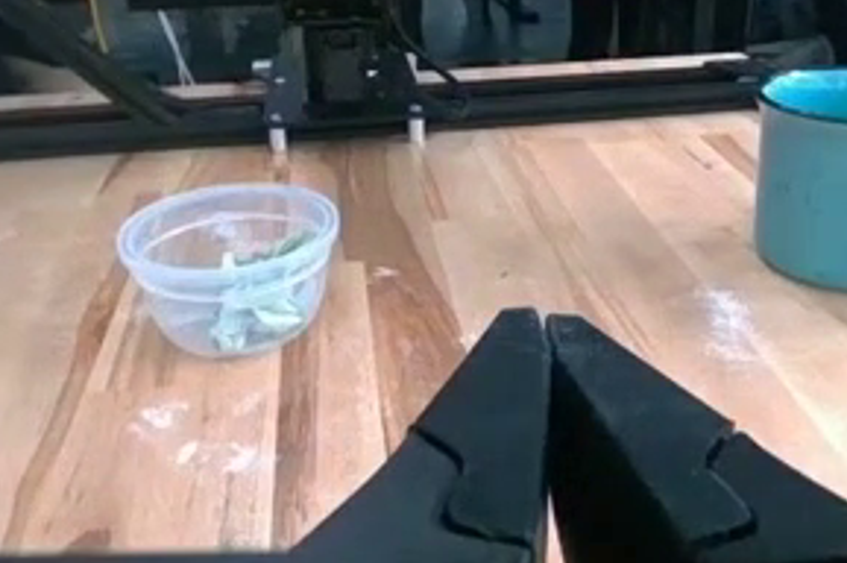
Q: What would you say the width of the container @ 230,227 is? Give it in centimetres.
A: About 8.9 centimetres across.
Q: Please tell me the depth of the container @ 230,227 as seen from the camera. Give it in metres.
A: 0.513 metres or so.
